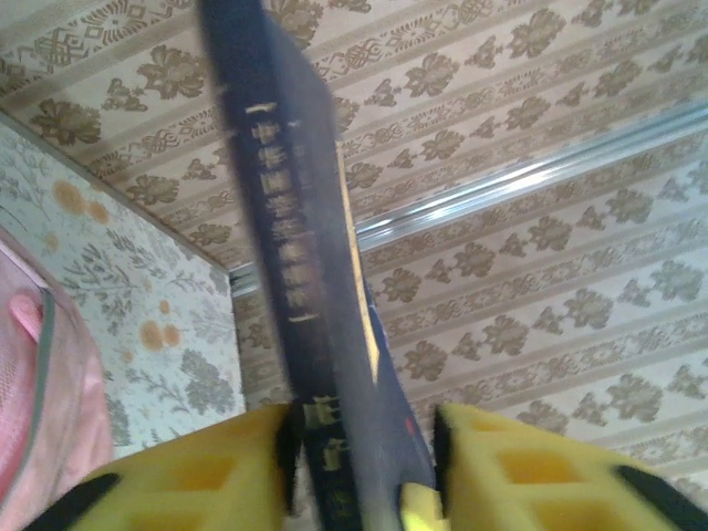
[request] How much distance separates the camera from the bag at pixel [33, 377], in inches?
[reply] Somewhere near 9.3 in.
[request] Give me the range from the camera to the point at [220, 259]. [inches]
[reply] 31.5 in or so.
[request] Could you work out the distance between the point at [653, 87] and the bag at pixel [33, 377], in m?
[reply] ~0.849 m
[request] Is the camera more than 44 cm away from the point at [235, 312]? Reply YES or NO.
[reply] YES
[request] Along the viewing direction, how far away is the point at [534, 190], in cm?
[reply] Around 77.5 cm.
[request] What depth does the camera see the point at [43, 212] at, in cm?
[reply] It's roughly 42.7 cm from the lens.
